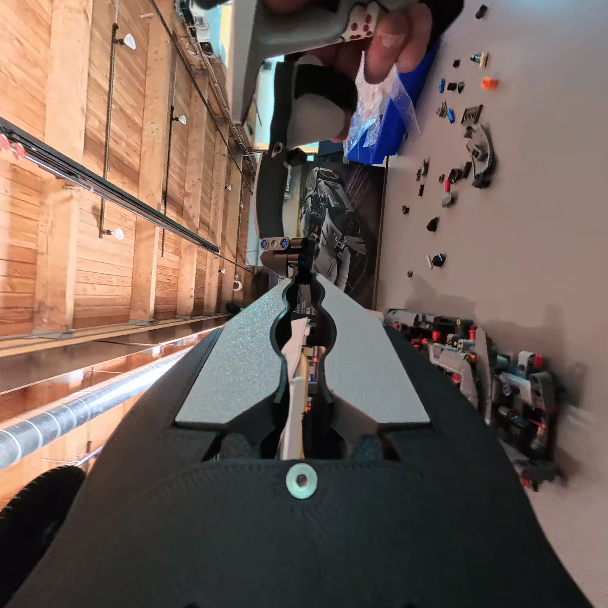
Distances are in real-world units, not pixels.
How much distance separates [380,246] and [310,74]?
44.5cm

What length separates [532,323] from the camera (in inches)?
7.11

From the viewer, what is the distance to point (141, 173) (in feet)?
11.45

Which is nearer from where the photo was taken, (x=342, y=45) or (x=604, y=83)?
(x=604, y=83)

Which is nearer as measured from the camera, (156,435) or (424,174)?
(156,435)

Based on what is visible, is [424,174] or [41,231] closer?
[424,174]

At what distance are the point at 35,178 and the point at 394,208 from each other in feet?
10.45

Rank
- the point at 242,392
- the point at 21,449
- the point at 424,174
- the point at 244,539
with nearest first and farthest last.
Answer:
the point at 244,539 < the point at 242,392 < the point at 424,174 < the point at 21,449

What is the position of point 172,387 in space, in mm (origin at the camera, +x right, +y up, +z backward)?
(-37, -24, -72)

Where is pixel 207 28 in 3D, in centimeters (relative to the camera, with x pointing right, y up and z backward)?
(-127.1, 363.9, -336.3)

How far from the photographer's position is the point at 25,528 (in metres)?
0.85

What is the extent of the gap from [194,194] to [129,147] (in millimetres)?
1455

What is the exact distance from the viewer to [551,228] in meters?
0.17

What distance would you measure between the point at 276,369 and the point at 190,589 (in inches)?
1.83

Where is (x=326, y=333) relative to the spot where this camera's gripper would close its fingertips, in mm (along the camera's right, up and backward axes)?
(9, -27, 51)

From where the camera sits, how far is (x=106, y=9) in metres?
2.78

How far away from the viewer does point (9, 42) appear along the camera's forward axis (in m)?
1.97

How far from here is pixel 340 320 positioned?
98 mm

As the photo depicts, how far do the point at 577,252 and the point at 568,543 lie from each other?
0.17 m

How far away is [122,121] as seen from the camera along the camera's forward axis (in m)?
3.14

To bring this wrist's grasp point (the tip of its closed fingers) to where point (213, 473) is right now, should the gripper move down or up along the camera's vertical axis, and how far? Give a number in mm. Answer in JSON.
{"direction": "down", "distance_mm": 49}

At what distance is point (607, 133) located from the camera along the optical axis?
143 millimetres

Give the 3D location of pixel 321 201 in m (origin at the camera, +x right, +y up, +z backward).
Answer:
(0.043, 0.249, -0.621)

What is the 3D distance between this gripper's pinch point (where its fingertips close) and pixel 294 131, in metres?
0.14

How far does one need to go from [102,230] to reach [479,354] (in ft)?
12.24

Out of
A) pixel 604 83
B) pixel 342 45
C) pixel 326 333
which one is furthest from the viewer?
pixel 342 45

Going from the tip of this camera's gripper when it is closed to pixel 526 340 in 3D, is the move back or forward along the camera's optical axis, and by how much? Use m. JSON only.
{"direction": "forward", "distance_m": 0.033}
